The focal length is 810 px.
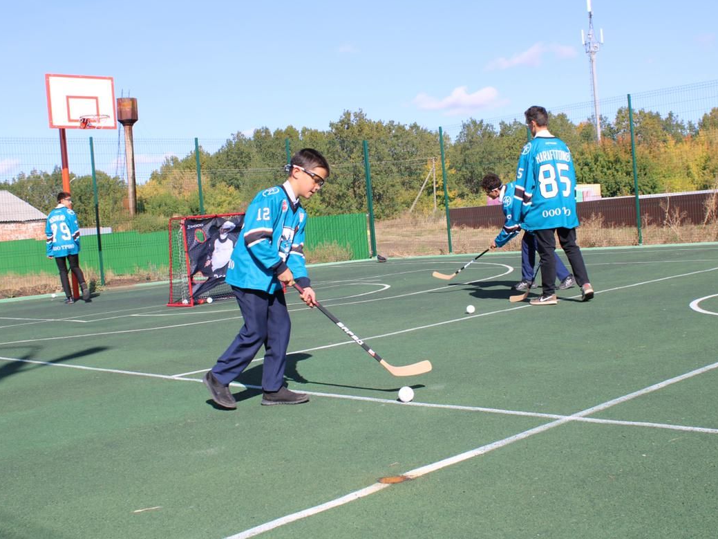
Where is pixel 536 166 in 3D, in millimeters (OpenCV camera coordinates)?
(2147, -1245, 9728)

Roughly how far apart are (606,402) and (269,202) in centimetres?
258

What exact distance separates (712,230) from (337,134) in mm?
46708

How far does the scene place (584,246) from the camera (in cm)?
2127

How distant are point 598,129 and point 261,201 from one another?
3033 cm

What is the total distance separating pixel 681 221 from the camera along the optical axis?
90.0 ft

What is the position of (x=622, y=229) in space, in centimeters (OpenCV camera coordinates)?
(769, -117, 2335)

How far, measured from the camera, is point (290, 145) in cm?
2337

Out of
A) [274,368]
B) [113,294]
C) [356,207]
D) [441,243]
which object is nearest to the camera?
[274,368]

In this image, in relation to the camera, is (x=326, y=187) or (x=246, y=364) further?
(x=326, y=187)

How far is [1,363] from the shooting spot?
8.68 m

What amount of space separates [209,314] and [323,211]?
73.4 ft

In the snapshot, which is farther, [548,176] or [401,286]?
[401,286]

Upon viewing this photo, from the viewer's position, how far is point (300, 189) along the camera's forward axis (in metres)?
5.72

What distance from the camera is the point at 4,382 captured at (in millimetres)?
7564

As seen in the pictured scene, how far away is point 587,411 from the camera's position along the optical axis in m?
4.93

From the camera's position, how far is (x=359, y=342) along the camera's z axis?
20.1 ft

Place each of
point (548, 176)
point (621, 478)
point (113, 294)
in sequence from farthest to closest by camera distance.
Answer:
point (113, 294) > point (548, 176) > point (621, 478)

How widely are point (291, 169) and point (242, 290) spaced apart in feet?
3.04

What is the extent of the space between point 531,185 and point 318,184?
15.3ft

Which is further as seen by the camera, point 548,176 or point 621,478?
point 548,176

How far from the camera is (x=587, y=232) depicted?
72.9 feet

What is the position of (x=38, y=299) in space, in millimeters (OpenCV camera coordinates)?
(-7223, 684, 18478)
